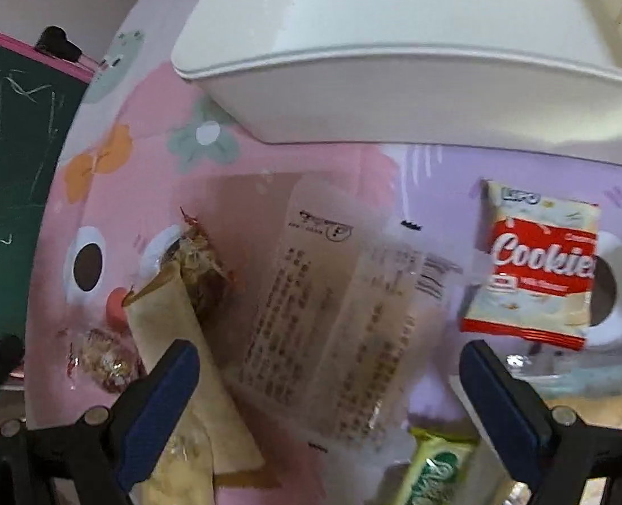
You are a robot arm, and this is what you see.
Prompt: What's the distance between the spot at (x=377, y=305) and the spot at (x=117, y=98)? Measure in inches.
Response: 13.2

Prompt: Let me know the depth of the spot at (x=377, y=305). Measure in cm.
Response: 13.4

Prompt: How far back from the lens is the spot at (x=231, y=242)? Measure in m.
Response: 0.210

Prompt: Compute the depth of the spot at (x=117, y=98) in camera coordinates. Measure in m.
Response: 0.294

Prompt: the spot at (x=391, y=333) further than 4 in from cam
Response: Yes

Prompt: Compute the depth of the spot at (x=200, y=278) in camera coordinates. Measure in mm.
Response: 177

